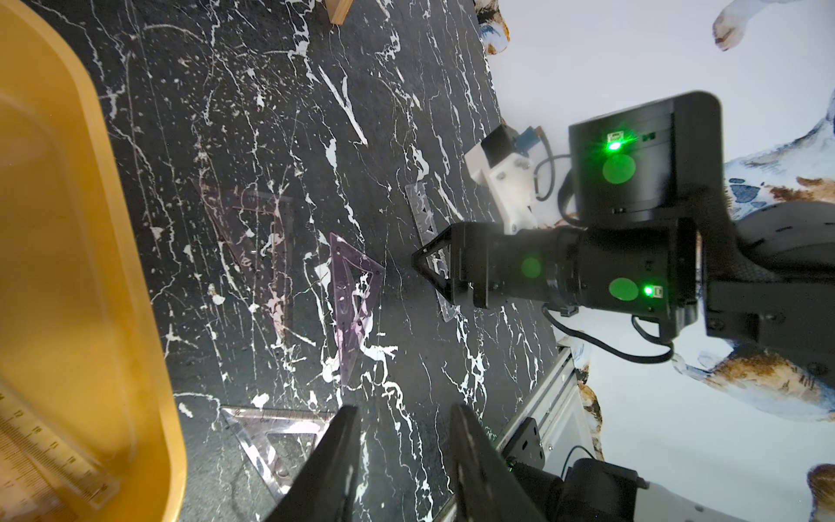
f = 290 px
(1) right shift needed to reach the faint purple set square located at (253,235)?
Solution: no
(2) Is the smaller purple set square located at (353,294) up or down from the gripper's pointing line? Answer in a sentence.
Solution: To aim directly at the smaller purple set square located at (353,294), the end effector must shift, in its own frame, down.
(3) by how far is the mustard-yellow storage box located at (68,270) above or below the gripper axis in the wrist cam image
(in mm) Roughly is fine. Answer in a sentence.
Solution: On the wrist cam picture, the mustard-yellow storage box located at (68,270) is away from where the fingers aim, vertically, by 12 millimetres up.
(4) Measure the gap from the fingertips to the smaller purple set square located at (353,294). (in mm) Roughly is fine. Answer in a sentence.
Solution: Right now, the smaller purple set square located at (353,294) is 183 millimetres from the gripper tips.
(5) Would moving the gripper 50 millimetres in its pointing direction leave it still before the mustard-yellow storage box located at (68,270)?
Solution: yes
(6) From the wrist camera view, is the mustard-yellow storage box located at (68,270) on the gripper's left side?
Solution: yes
